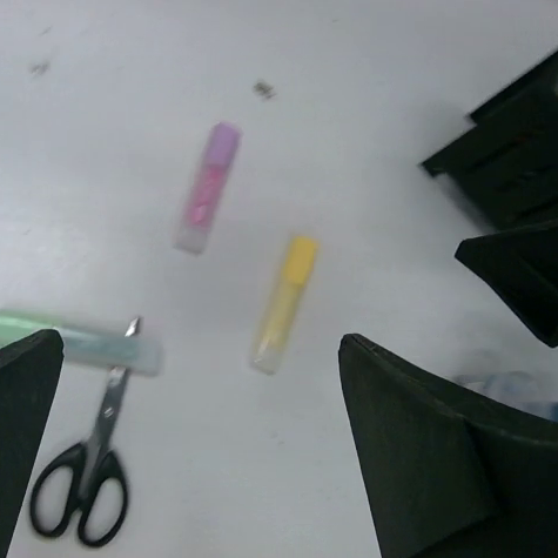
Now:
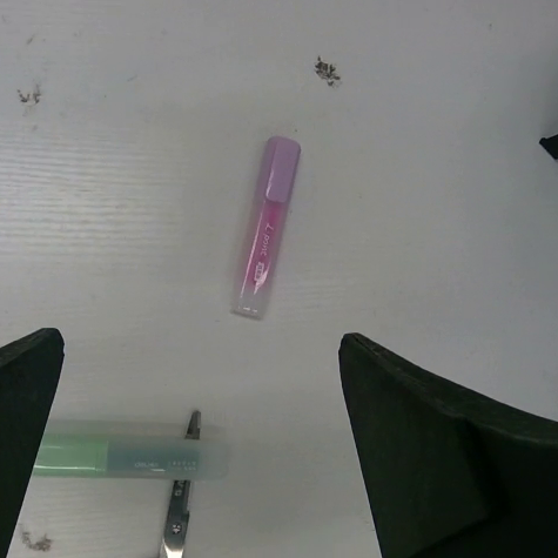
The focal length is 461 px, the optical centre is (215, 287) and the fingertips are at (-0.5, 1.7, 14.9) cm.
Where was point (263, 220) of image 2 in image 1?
[207, 178]
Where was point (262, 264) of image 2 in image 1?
[204, 207]
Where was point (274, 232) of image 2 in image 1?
[215, 186]
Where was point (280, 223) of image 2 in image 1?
[220, 182]
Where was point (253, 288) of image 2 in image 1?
[195, 224]
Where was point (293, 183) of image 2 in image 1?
[232, 156]
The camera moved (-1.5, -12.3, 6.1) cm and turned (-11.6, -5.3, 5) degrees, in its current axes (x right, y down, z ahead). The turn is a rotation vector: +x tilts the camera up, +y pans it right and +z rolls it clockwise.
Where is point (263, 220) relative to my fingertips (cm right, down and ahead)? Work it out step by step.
Match in image 1: (207, 178)
Lens distortion: small
With the camera's turn undone = (207, 178) rotated by (11.6, 5.3, -5) degrees = (236, 72)
Parallax in y = 72 - 220 = -148 px
Pixels from centre = 72 - 287 = -215 px
Depth = (focal length * move down - pixels from centre * move ahead) / parallax = (461 * (-12.3) - (-215) * 6.1) / (-148) = (-5670.3 - (-1311.5)) / (-148) = -4358.8 / (-148) = 29.5 cm
Right of the camera = (x - centre x) * depth / focal length = (263 - 215) * 29.5 / 461 = 3.1 cm
Down from the camera = (y - centre y) * depth / focal length = (220 - 287) * 29.5 / 461 = -4.3 cm
Offset = (right, down, depth) - fingertips = (3.1, -4.3, 29.5) - (-0.5, 1.7, 14.9) = (3.6, -6.0, 14.6) cm
Between the fingers? no
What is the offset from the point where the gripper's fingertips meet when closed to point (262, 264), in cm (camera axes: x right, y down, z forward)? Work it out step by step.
Match in image 1: (204, 207)
Lens distortion: small
With the camera's turn undone = (204, 207) rotated by (11.6, 5.3, -5) degrees = (236, 105)
Parallax in y = 105 - 264 = -159 px
Pixels from centre = 105 - 287 = -182 px
Depth = (focal length * move down - pixels from centre * move ahead) / parallax = (461 * (-12.3) - (-182) * 6.1) / (-159) = (-5670.3 - (-1110.2)) / (-159) = -4560.1 / (-159) = 28.7 cm
Right of the camera = (x - centre x) * depth / focal length = (262 - 215) * 28.7 / 461 = 2.9 cm
Down from the camera = (y - centre y) * depth / focal length = (264 - 287) * 28.7 / 461 = -1.4 cm
Offset = (right, down, depth) - fingertips = (2.9, -1.4, 28.7) - (-0.5, 1.7, 14.9) = (3.4, -3.1, 13.8) cm
Between the fingers? no
